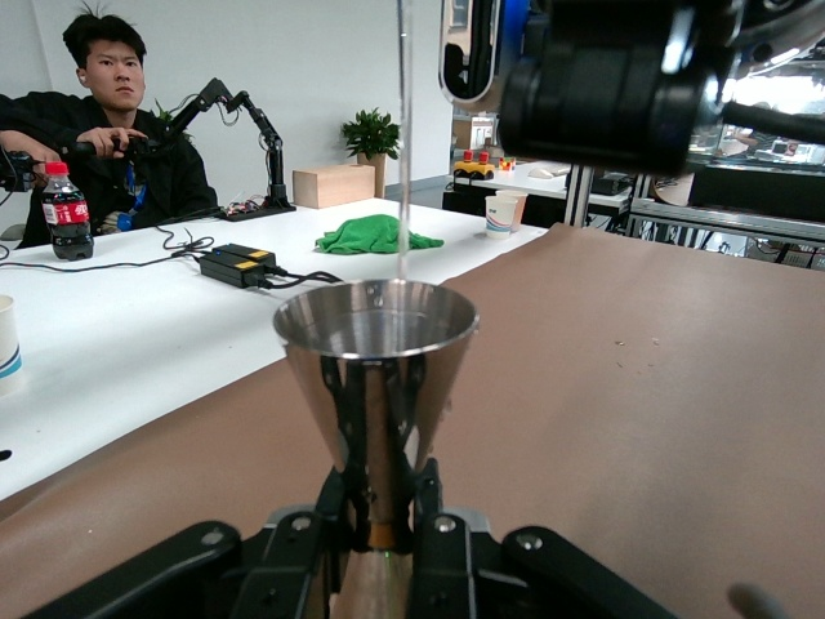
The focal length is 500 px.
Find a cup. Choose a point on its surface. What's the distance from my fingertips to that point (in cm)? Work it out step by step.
Where the fingertips would meet: at (385, 504), depth ≈ 16.4 cm
Cup: at (9, 347), depth ≈ 47.3 cm
Forward = object depth - fingertip depth = 47.3 - 16.4 = 30.9 cm
Right of the fingertips ≈ -37.8 cm
Down from the fingertips ≈ -3.1 cm
Total distance = √(forward² + right² + down²) = √(30.9² + (-37.8)² + (-3.1)²) = 48.9 cm
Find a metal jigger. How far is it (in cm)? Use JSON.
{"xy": [362, 386], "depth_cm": 10.4}
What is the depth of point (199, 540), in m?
0.104
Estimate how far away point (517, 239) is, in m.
1.104
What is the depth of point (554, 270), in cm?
87.6
